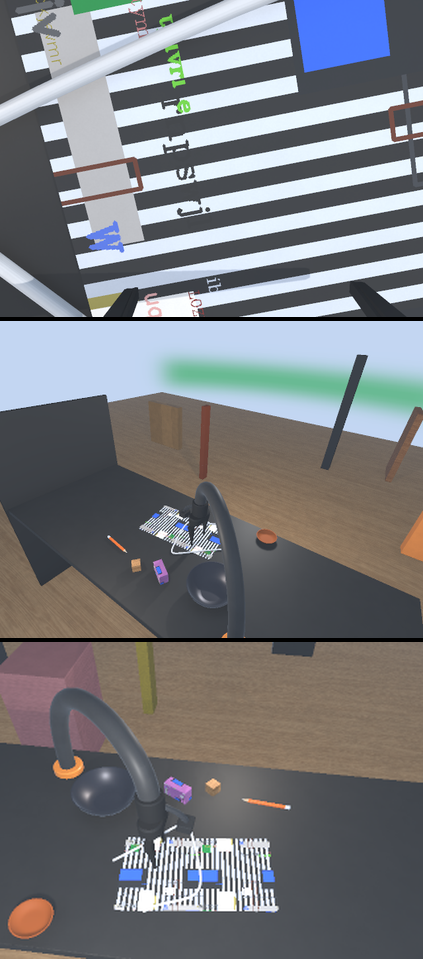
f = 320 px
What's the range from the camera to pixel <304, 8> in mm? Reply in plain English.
The camera is separated from pixel <304, 8> by 118 millimeters.
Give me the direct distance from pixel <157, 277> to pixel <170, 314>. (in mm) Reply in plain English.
The distance separating pixel <157, 277> and pixel <170, 314> is roughly 18 millimeters.
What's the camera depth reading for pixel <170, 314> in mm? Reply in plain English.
In camera coordinates, pixel <170, 314> has a depth of 136 millimeters.
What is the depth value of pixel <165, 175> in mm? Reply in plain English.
From the lens, pixel <165, 175> is about 127 millimeters away.
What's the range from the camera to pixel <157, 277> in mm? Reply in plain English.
Relative to the camera, pixel <157, 277> sits at a depth of 133 millimeters.
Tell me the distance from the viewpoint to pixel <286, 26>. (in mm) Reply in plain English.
From the viewpoint of this photo, pixel <286, 26> is 119 millimeters away.
